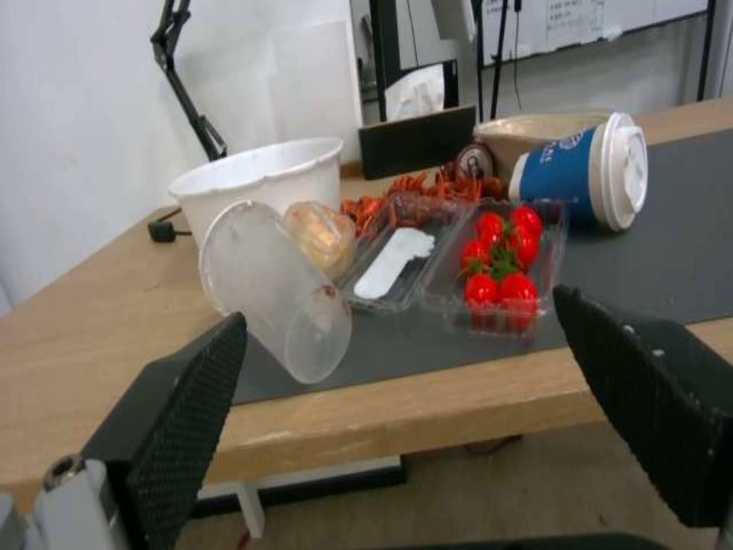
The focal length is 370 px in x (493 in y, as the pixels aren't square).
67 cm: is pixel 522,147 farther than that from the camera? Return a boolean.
false
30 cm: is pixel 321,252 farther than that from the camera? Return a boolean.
true
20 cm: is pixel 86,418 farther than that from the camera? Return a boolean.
true
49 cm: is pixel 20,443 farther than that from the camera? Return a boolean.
false
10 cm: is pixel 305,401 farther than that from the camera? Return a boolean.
true
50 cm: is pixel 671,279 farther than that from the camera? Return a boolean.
false
